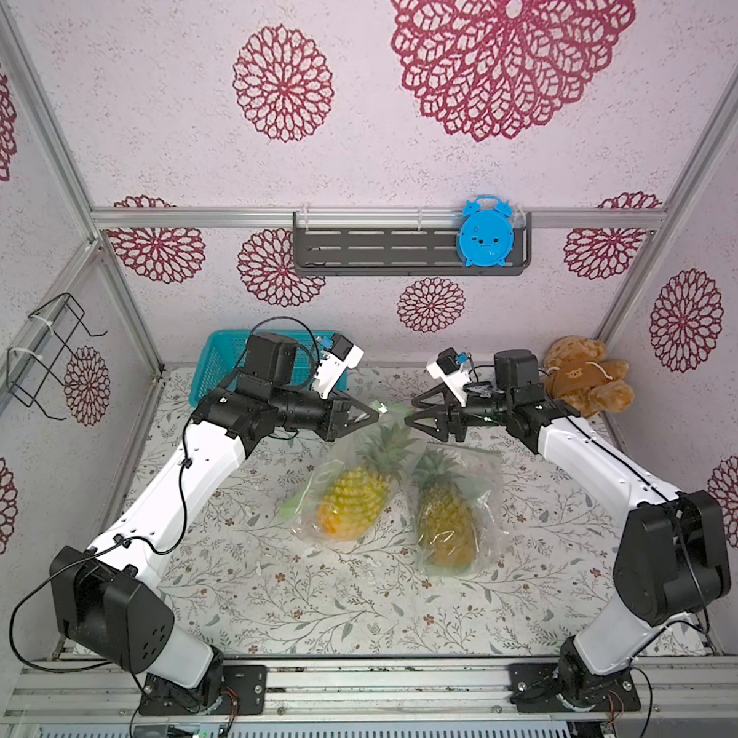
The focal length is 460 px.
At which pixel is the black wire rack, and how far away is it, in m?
(36, 364), 0.764 m
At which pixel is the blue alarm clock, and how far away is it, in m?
(484, 234), 0.904 m
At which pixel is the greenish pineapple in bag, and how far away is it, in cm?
(447, 509), 85.6 cm
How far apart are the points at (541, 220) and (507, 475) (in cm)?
54.0
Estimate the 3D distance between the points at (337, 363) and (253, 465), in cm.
48.1
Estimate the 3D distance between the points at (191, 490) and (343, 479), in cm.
41.5
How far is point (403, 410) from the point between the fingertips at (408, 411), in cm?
2.5
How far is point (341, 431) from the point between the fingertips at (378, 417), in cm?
7.4
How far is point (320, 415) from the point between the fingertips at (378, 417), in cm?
10.9
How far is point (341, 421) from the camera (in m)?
0.64
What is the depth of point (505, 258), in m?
0.90
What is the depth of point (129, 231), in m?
0.98
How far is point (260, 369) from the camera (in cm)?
58.0
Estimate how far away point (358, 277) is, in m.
1.09
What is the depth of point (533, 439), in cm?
65.1
